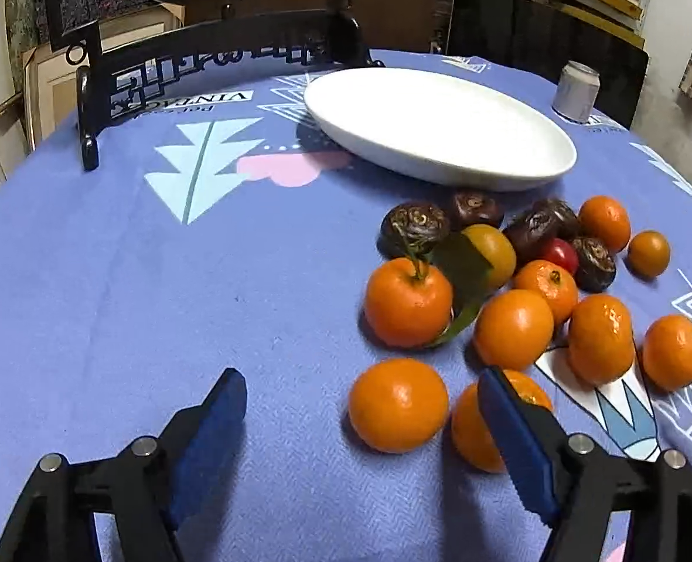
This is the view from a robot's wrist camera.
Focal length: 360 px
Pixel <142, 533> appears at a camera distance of 5 centimeters.
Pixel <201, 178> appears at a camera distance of 25 centimeters.
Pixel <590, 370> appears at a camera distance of 14 centimeters.
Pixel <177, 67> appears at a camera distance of 32 centimeters.
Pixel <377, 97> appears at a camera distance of 36 centimeters.
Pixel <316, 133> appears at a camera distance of 30 centimeters.
